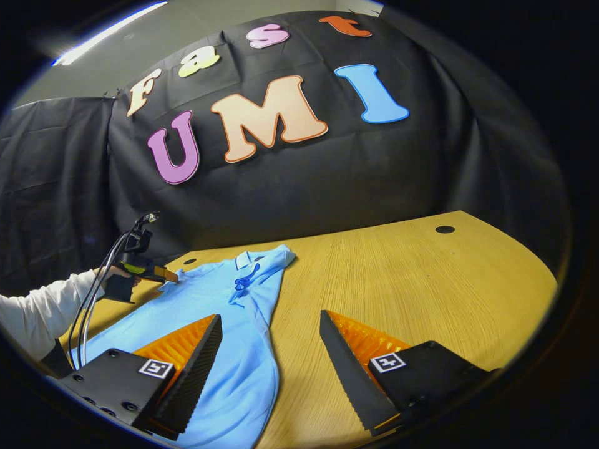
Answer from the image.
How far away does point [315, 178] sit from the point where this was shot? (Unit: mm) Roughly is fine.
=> 597 mm
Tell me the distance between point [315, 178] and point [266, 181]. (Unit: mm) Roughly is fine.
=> 158 mm
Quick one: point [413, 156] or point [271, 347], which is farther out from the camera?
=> Point [413, 156]
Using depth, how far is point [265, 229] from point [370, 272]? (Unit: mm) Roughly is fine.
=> 432 mm
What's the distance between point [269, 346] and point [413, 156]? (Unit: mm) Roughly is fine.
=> 644 mm
